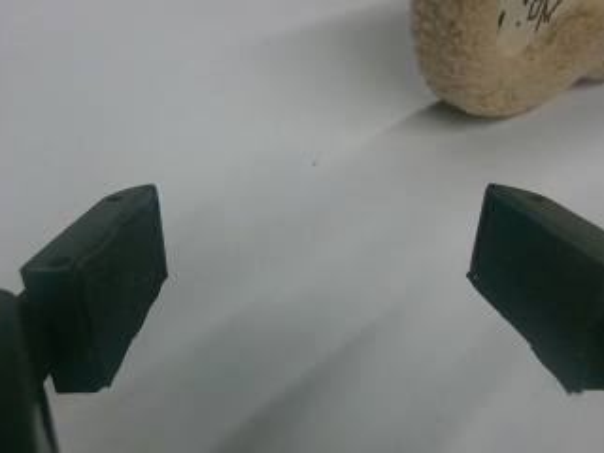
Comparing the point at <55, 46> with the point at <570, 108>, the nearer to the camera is the point at <55, 46>.
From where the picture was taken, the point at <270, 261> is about 0.140 meters away.
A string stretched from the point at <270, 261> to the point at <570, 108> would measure 0.189 meters.
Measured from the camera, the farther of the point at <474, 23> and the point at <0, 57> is the point at <0, 57>.
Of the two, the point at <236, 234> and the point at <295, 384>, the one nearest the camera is the point at <295, 384>.
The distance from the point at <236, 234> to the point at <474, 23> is 0.114 meters.
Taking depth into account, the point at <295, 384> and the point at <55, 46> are 0.178 meters apart.
